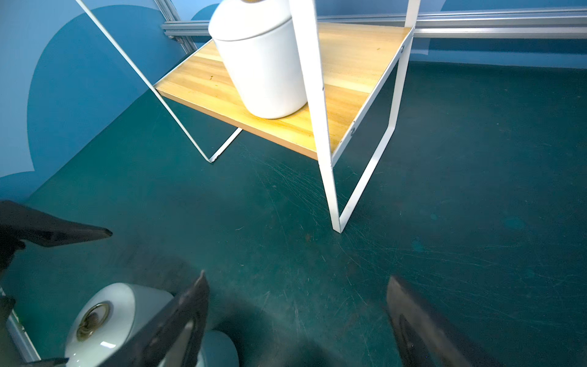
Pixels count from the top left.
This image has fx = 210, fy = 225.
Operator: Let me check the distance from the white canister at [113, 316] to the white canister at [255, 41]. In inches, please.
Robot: 11.1
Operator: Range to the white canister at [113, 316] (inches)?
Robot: 8.3
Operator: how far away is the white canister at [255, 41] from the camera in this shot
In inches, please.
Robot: 5.8
